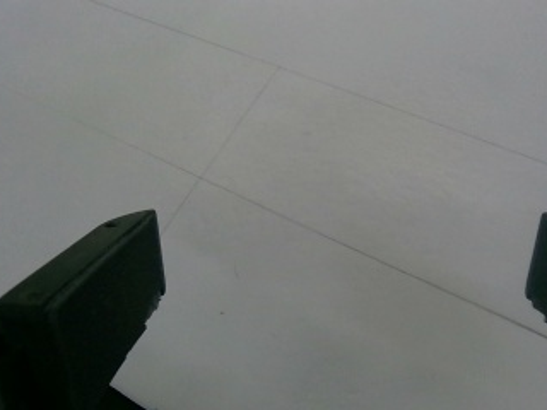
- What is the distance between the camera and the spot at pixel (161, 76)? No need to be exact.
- about 25 cm
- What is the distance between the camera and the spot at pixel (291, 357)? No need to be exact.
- about 17 cm
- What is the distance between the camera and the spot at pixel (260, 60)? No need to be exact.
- about 25 cm
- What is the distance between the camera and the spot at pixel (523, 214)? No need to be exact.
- about 18 cm
